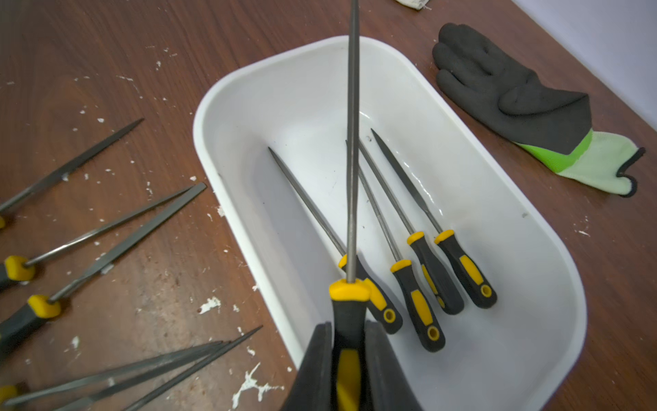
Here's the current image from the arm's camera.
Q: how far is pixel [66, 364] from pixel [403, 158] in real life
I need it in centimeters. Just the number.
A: 28.1
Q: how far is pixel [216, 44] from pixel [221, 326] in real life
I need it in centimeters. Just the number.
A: 28.5
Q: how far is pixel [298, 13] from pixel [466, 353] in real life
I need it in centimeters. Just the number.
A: 39.2
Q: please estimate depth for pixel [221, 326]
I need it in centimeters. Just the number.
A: 16.6
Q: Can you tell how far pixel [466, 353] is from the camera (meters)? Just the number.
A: 0.160
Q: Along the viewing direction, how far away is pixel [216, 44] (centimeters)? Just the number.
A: 27.1
